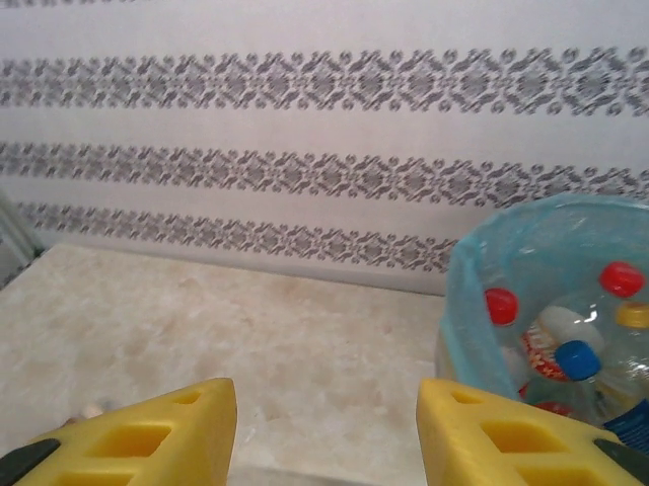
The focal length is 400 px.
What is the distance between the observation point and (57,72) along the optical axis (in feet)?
1.903

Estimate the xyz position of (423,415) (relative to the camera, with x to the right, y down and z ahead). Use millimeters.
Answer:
(22, 38, 89)

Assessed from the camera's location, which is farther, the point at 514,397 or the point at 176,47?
the point at 176,47

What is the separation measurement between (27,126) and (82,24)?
9.59 inches

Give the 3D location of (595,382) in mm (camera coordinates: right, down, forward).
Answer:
(242, 121, 352)

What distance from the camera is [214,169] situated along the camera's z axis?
0.626m

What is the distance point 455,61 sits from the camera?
441mm

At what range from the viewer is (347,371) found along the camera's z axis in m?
0.565

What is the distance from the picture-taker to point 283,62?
491 millimetres

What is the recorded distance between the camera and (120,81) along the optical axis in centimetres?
56.4

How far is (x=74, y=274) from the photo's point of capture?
0.776 meters

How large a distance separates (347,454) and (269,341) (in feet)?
0.673

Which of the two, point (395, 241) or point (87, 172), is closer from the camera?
point (395, 241)

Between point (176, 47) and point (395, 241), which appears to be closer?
point (176, 47)

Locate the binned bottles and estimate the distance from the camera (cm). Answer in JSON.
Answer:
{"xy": [577, 357], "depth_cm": 33.7}

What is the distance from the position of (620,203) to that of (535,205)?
75 millimetres

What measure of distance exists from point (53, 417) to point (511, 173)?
70.2cm

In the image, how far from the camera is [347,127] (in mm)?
525
